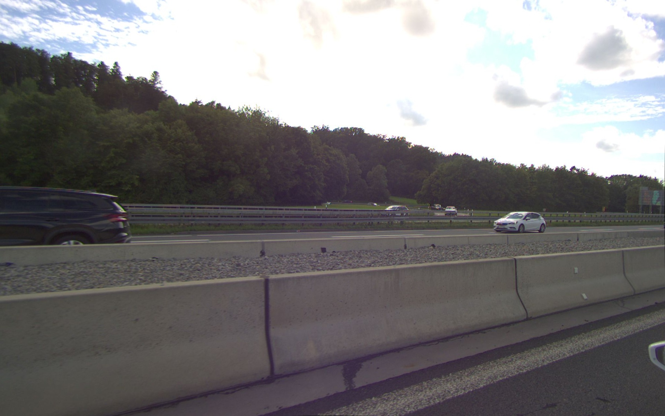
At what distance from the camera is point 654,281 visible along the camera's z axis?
7322mm

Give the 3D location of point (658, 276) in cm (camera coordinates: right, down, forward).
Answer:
(711, 140, 751)

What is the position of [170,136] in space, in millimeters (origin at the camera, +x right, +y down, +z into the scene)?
(-21003, -9122, 43461)

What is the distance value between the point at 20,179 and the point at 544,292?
48828 millimetres

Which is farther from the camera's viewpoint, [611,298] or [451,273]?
[611,298]

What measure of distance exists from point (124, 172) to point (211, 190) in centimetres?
997

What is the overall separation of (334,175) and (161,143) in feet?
121

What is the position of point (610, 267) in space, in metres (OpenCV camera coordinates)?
(5.45, 1.09, 6.75)

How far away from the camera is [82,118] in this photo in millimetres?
38697

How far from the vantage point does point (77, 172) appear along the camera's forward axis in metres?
38.9

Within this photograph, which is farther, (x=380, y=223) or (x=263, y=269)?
(x=380, y=223)

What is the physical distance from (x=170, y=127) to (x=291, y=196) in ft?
73.5

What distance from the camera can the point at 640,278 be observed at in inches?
281

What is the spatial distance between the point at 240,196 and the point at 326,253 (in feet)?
151

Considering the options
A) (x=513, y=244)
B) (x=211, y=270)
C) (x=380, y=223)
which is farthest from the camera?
(x=380, y=223)

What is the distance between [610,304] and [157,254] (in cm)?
737

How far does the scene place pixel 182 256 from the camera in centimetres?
511

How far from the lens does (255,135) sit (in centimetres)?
4911

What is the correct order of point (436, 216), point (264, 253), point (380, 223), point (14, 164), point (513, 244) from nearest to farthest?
point (264, 253) → point (513, 244) → point (380, 223) → point (436, 216) → point (14, 164)

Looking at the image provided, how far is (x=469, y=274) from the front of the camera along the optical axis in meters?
4.63

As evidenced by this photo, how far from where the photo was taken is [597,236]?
11.0 m

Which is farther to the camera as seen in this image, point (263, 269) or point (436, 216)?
point (436, 216)

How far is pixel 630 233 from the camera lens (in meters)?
12.2
